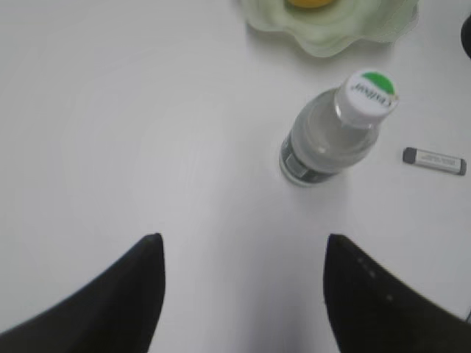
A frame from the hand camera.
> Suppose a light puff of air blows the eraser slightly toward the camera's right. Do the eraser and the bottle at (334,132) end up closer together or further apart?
Further apart.
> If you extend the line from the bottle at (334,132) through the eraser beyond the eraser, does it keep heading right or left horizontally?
Right.
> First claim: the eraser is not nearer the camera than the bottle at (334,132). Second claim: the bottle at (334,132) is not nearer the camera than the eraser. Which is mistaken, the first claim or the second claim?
The second claim.
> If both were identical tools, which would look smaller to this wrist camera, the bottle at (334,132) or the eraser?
The eraser.
